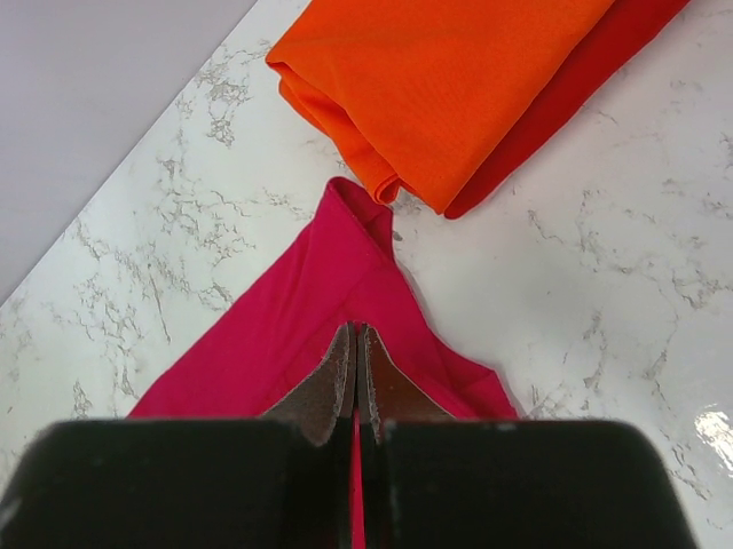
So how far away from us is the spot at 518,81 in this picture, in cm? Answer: 21.5 centimeters
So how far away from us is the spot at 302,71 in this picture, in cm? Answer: 29.7 centimeters
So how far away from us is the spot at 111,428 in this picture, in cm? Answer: 3.4 centimeters
